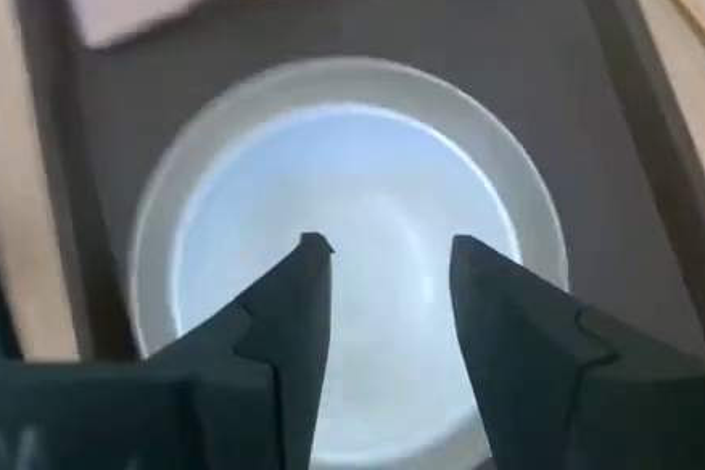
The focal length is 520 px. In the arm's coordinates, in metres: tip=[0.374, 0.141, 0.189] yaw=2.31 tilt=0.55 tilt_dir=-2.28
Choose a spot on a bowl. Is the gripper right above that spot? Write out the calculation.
Bowl: at (359, 213)
Going straight down, the gripper lands at: (387, 274)
Gap right in the picture ≈ -0.015 m
Gap up in the picture ≈ 0.034 m
Picture right, in the arm's axes = (cos(yaw), sin(yaw)) = (cos(2.31), sin(2.31)) = (-0.674, 0.739)
Picture up, in the arm's axes = (-sin(yaw), cos(yaw)) = (-0.739, -0.674)
Move = gap right × picture right + gap up × picture up = -0.015 × (-0.674, 0.739) + 0.034 × (-0.739, -0.674) = (-0.015, -0.034) m
Goal = tip + move = (0.374, 0.141) + (-0.015, -0.034) = (0.359, 0.107) m
Length of the move = √((-0.015)² + (-0.034)²) = 0.037 m
Lined up (within 0.02 m)? 0.037 ≥ 0.02, so no
